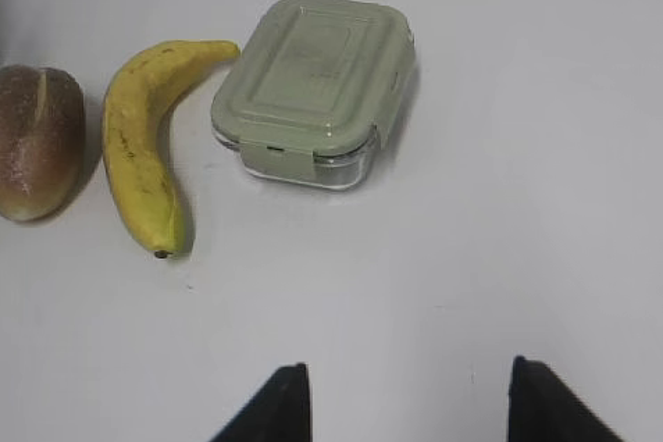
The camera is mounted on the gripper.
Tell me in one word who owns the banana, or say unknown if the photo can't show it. Unknown
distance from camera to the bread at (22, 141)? 40.8 cm
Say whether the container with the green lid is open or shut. It is shut
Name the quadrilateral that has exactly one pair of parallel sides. A trapezoid (trapezium)
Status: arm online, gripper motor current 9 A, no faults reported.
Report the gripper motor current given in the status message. 9 A
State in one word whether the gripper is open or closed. Open
